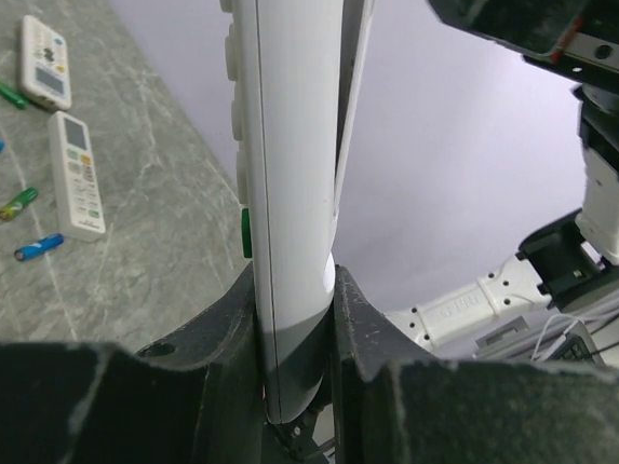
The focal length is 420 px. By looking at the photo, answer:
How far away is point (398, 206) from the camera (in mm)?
783

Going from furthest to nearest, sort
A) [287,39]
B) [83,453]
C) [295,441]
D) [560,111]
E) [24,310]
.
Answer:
[560,111], [295,441], [24,310], [287,39], [83,453]

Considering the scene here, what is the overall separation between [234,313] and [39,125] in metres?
0.45

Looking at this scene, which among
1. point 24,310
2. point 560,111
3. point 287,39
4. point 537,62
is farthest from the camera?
point 560,111

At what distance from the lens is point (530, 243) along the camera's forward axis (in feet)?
1.61

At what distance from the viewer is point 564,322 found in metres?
0.72

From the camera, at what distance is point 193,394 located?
49mm

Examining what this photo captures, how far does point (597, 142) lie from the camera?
31.5 centimetres

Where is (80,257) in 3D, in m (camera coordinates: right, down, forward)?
(-0.212, 0.023, 0.396)

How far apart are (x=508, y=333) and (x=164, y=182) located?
66.5 cm

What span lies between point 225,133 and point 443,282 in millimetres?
505

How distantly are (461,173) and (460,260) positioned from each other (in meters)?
0.17

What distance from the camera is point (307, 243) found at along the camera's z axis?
8.8 centimetres

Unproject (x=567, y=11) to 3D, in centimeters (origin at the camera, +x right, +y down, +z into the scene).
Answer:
(10.5, -9.0, 16.6)

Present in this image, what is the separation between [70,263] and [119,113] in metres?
0.28

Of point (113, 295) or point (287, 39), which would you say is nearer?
point (287, 39)

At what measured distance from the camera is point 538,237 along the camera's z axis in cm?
48.8

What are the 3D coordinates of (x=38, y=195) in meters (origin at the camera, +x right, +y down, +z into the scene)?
(-0.248, -0.033, 0.391)

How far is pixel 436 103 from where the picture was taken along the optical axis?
2.371 feet

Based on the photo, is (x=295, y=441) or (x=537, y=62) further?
(x=295, y=441)

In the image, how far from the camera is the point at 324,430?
58.2 cm

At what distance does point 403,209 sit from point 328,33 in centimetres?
73.7

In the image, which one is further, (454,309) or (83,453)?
(454,309)
